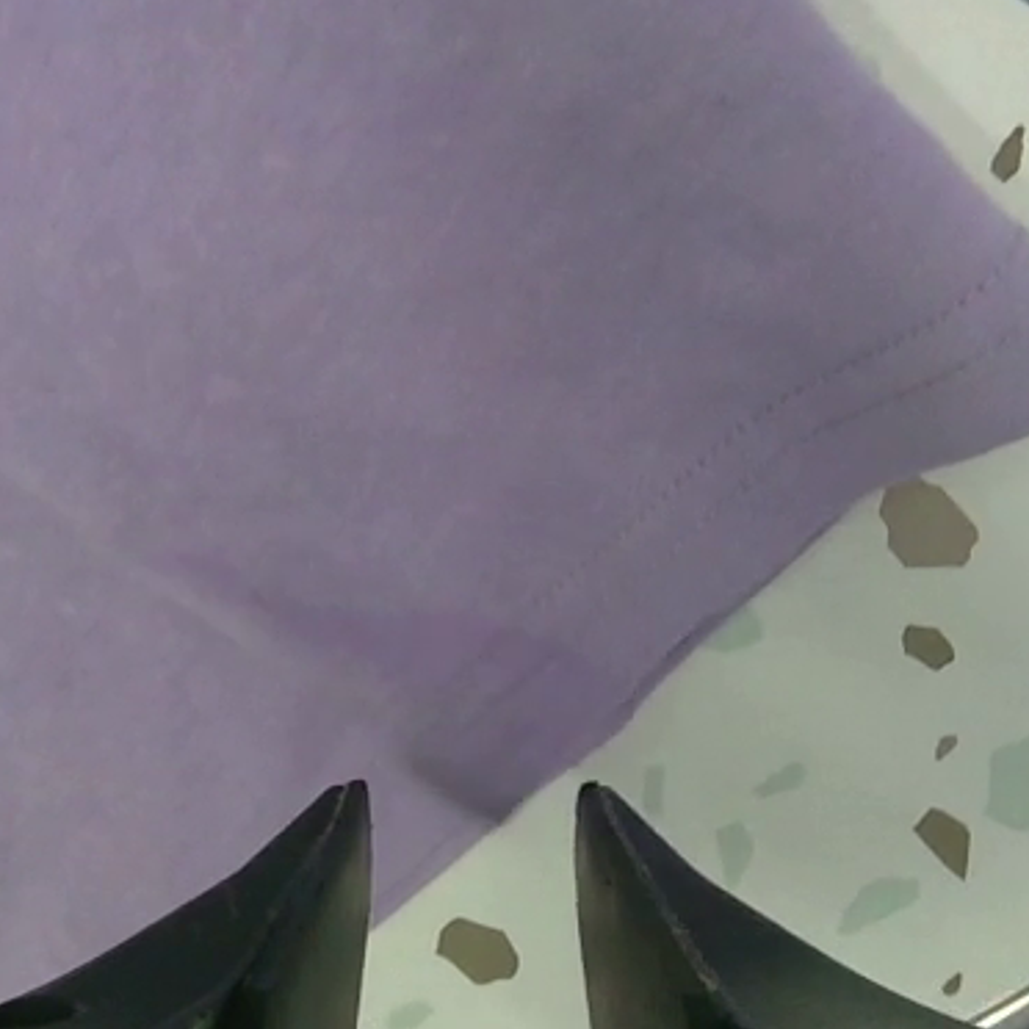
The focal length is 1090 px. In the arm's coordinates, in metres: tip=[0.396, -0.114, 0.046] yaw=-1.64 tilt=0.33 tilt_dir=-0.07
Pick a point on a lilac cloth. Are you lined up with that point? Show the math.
Lilac cloth: pixel (139, 416)
Going straight down, the gripper lands at: (470, 669)
Offset right in the image: about -0.048 m
Offset up in the image: about 0.044 m
Image right, in the arm's axes = (cos(yaw), sin(yaw)) = (cos(-1.64), sin(-1.64)) = (-0.069, -0.998)
Image up, in the arm's axes = (-sin(yaw), cos(yaw)) = (0.998, -0.069)
Move = offset right * image right + offset up * image up = -0.048 * (-0.069, -0.998) + 0.044 * (0.998, -0.069) = (0.047, 0.045) m
Target = tip + move = (0.396, -0.114) + (0.047, 0.045) = (0.443, -0.069) m
Length of the move = sqrt(0.047^2 + 0.045^2) = 0.065 m
Lined up (within 0.02 m)? 0.065 >= 0.02, so no
